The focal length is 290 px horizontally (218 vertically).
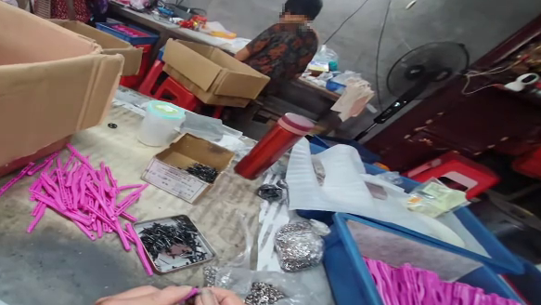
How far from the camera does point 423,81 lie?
247.1 cm

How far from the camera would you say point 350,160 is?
77.5 cm

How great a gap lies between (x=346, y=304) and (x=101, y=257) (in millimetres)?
345

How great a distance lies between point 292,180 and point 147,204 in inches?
12.70

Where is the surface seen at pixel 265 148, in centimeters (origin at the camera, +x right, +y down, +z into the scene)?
(-1.3, -1.0, 63.2)

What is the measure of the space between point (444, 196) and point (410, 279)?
0.451 metres

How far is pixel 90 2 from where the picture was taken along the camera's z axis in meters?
1.776

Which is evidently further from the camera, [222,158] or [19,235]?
[222,158]

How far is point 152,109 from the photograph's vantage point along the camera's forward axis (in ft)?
1.691

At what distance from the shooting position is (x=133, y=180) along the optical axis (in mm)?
462

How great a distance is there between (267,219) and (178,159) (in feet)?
0.779

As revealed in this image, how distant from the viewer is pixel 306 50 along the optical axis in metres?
1.885

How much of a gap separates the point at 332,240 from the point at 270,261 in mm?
123

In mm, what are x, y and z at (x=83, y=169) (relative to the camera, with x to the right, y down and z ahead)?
(-286, 32, 392)

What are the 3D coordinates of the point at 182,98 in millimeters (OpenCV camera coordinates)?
(-453, -384, 1513)

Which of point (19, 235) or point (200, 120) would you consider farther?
point (200, 120)

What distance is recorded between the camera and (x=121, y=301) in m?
0.193

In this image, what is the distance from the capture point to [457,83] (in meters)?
2.521

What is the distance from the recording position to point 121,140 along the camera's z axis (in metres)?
0.545

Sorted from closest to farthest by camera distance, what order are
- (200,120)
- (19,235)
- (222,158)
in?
(19,235) < (222,158) < (200,120)

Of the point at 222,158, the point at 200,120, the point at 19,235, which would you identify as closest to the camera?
the point at 19,235

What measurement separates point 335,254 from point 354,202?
15.4cm
